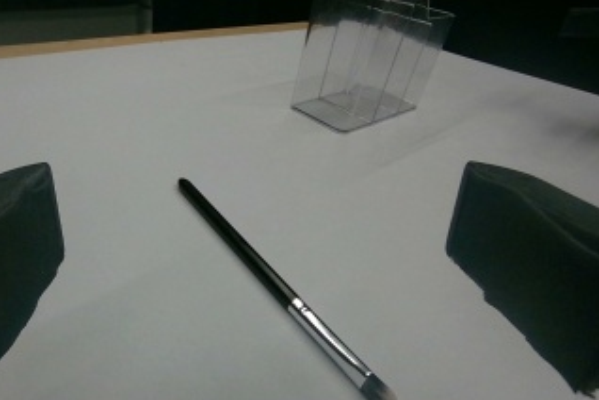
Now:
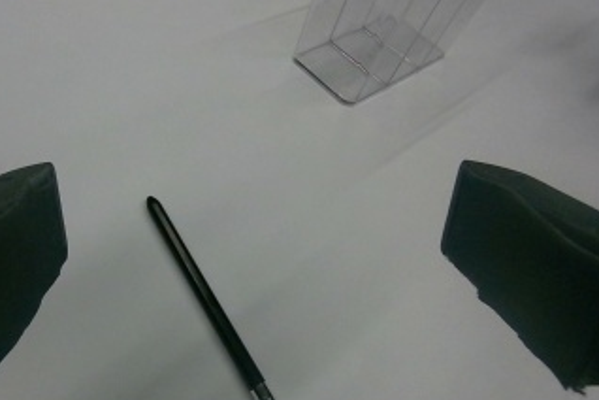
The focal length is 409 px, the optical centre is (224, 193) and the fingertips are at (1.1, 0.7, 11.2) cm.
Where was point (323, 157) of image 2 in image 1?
[326, 163]
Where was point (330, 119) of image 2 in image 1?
[328, 142]
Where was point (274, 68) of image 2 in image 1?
[275, 113]
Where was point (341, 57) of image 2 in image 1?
[331, 106]
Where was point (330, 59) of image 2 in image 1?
[322, 107]
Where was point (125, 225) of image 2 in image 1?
[160, 198]
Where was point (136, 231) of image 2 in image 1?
[170, 202]
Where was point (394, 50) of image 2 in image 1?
[371, 102]
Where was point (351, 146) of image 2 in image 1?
[349, 157]
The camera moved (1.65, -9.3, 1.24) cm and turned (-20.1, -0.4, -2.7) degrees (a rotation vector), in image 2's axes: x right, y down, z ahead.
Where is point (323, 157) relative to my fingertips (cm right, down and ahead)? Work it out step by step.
In image 1: (326, 163)
Lens distortion: small
Corrected for the turn = (326, 163) rotated by (20.1, 0.4, 2.7) degrees = (344, 14)
Disparity in y = 14 - 157 = -143 px
Pixels from centre = 14 - 193 = -179 px
Depth = (focal length * move down - pixels from centre * move ahead) / disparity = (409 * (-9.3) - (-179) * 1.24) / (-143) = (-3803.7 - (-221.96)) / (-143) = -3581.74 / (-143) = 25.0 cm
Right of the camera = (x - centre x) * depth / focal length = (323 - 224) * 25.0 / 409 = 6.1 cm
Down from the camera = (y - centre y) * depth / focal length = (157 - 193) * 25.0 / 409 = -2.2 cm
From the fingertips = (right, down, depth) - fingertips = (6.1, -2.2, 25.0) - (1.1, 0.7, 11.2) = (5.0, -2.9, 13.8) cm
If I closed now, would that point be between the fingertips? no
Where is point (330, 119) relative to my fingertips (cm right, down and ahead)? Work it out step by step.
In image 1: (328, 142)
Lens distortion: small
Corrected for the turn = (328, 142) rotated by (20.1, 0.4, 2.7) degrees = (349, -12)
Disparity in y = -12 - 119 = -131 px
Pixels from centre = -12 - 193 = -205 px
Depth = (focal length * move down - pixels from centre * move ahead) / disparity = (409 * (-9.3) - (-205) * 1.24) / (-131) = (-3803.7 - (-254.2)) / (-131) = -3549.5 / (-131) = 27.1 cm
Right of the camera = (x - centre x) * depth / focal length = (330 - 224) * 27.1 / 409 = 7.0 cm
Down from the camera = (y - centre y) * depth / focal length = (119 - 193) * 27.1 / 409 = -4.9 cm
From the fingertips = (right, down, depth) - fingertips = (7.0, -4.9, 27.1) - (1.1, 0.7, 11.2) = (5.9, -5.6, 15.9) cm
If I closed now, would that point be between the fingertips? no
